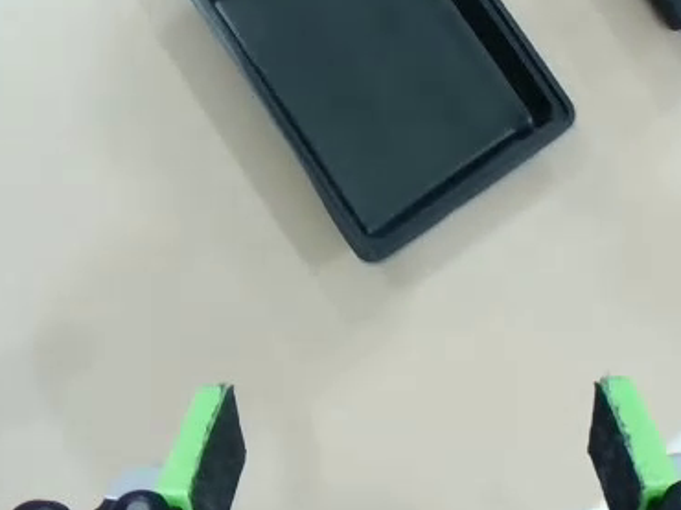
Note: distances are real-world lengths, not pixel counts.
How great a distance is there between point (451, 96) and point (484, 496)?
0.231 m

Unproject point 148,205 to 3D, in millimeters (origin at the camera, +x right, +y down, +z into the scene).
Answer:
(-103, -25, 344)

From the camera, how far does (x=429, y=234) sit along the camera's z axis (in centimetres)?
35.7

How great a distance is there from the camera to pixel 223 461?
5.37 inches

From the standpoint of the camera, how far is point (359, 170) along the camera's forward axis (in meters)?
0.352

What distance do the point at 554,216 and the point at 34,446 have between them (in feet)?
1.069

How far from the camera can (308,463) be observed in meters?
0.356

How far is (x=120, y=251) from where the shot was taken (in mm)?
343

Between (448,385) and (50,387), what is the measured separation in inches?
8.71

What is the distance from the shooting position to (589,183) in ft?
1.192

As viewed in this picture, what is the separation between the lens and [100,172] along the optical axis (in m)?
0.341

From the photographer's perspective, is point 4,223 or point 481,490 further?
point 481,490

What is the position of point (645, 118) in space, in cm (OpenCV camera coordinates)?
(18.3, -8.1, 36.5)

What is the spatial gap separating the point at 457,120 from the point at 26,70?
0.244m

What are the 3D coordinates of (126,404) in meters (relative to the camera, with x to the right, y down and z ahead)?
(-0.118, 0.082, 0.347)

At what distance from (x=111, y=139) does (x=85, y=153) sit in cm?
1.7

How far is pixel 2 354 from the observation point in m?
0.340

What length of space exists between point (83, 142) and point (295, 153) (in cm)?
12.1

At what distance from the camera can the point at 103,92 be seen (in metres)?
0.339
